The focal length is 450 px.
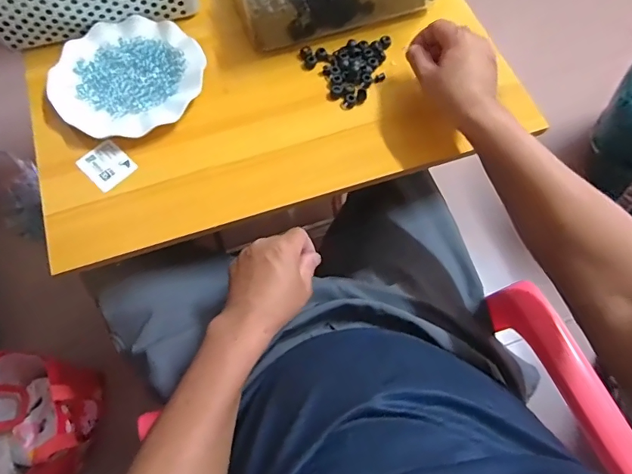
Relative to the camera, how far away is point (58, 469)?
2.431ft

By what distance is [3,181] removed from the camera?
2.995ft

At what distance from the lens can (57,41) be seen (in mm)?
577

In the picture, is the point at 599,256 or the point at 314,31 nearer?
the point at 599,256

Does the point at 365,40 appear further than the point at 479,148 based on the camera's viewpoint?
Yes

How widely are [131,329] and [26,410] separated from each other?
45.3 cm

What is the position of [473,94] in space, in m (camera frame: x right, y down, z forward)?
(0.158, -0.145, 0.472)

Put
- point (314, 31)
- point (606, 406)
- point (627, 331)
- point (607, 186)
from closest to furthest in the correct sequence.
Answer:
point (627, 331)
point (606, 406)
point (314, 31)
point (607, 186)

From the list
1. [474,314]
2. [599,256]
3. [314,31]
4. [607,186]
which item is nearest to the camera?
[599,256]

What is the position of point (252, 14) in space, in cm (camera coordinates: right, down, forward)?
(-7.7, -26.2, 53.1)

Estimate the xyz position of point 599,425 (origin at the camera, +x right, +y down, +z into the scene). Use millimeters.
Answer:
(261, 175, 434)

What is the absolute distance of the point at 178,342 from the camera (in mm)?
489

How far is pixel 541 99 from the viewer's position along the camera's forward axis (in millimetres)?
1577

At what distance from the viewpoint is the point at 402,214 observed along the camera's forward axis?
65.2cm

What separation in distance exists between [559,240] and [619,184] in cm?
80.1

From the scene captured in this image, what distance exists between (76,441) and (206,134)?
1.683ft

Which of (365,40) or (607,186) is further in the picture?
(607,186)

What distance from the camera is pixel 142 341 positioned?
493 mm

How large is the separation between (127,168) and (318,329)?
29.2 centimetres

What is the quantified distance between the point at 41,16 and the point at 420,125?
1.607 feet

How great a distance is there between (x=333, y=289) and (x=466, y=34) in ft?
1.034

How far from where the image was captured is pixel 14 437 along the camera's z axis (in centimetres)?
76.5

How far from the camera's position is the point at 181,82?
0.551 meters
